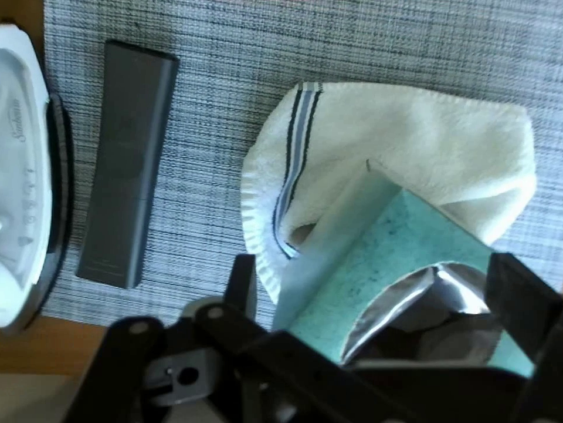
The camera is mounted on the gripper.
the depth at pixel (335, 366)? 8.7 centimeters
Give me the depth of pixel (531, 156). 30.1 centimeters
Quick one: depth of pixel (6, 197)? 30.4 centimeters
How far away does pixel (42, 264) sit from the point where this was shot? 33.1 centimeters
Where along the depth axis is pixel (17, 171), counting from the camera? 30.3 centimeters
